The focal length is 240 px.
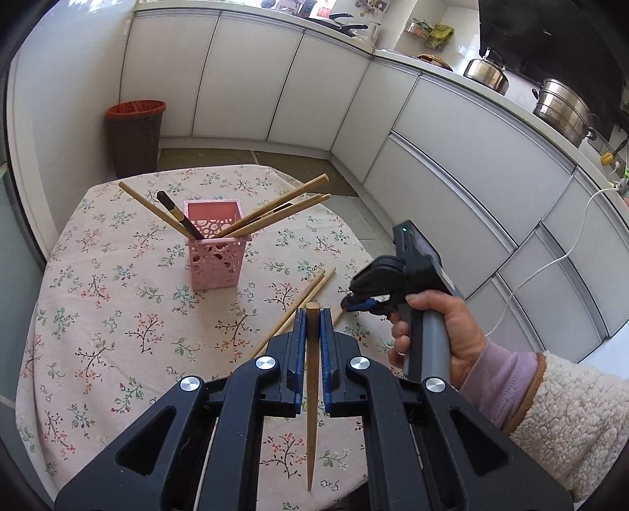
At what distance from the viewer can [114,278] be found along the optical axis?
0.838ft

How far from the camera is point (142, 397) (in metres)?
0.179

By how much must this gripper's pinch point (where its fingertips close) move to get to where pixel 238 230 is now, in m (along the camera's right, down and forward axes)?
(-0.082, -0.064, 0.123)

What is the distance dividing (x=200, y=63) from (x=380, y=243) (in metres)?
1.138

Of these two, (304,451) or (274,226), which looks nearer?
(304,451)

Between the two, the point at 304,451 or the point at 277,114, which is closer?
the point at 304,451

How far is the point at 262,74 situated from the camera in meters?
0.866

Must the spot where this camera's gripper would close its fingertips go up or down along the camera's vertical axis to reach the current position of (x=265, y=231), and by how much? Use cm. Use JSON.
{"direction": "up", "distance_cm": 8.1}

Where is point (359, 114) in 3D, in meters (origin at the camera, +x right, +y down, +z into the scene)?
(0.233, -0.746, 1.105)

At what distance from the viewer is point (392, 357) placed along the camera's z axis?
0.219m

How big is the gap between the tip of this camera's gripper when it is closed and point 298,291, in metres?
0.235

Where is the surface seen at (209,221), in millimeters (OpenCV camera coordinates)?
(-141, -47, 302)

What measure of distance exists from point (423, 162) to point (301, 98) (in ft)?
2.255

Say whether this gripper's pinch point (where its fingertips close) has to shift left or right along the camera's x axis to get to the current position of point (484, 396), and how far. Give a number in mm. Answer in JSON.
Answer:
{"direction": "right", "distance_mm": 163}

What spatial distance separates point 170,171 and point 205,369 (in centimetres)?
41.8

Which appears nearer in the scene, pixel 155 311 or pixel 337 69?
pixel 155 311

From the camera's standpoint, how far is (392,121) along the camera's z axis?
92.1 centimetres

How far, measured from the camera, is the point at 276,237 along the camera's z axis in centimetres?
42.9

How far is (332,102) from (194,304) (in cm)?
123.5

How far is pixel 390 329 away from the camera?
36.9cm

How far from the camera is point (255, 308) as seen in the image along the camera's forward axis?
319mm

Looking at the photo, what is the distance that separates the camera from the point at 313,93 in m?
1.035

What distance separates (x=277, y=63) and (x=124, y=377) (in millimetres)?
1220

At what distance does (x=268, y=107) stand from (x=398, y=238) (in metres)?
1.072

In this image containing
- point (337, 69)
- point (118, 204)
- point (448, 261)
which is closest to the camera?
point (118, 204)

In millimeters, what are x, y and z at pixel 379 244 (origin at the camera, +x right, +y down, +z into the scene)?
(272, -52, 1002)

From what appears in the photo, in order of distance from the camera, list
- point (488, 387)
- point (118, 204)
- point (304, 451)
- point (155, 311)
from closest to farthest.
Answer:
point (488, 387) → point (304, 451) → point (155, 311) → point (118, 204)
